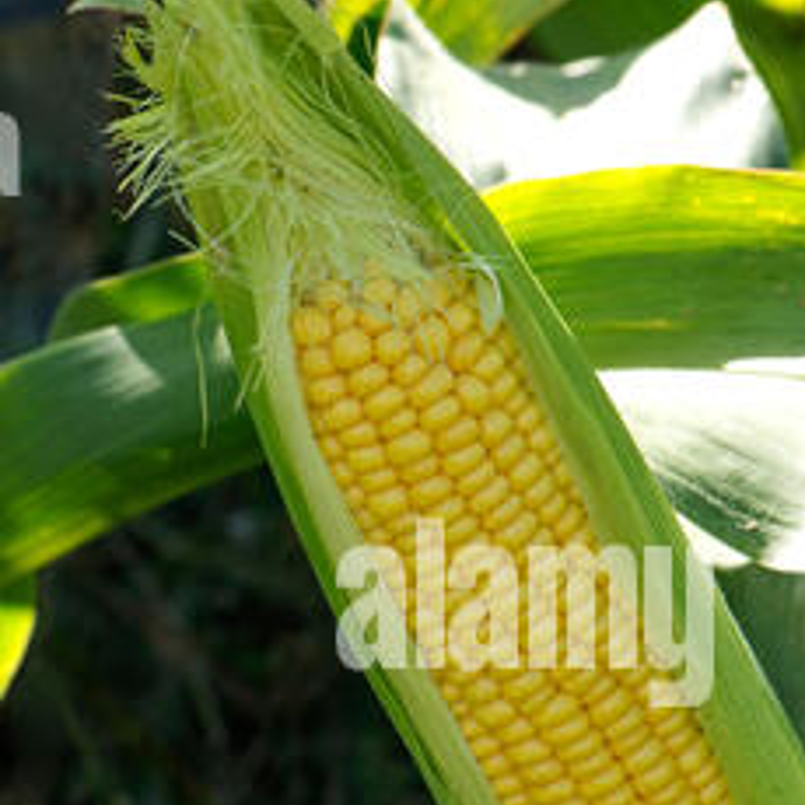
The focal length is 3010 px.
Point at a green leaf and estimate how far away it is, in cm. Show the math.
Location: (586, 103)
Opposite edges: (379, 82), (775, 113)
Size in the image = sqrt((775 - 379)^2 + (113 - 82)^2) = 397 px
Physical size ≈ 8.1 cm
Depth = focal length * physical size / size in the image = 3010 * 8.1 / 397 = 61.4 cm
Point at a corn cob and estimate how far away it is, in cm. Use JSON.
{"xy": [544, 750], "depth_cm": 49.0}
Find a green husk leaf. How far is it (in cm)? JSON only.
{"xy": [411, 215], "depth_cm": 47.4}
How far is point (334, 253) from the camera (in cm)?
46.5
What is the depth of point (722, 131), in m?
0.600
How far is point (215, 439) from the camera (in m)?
0.581
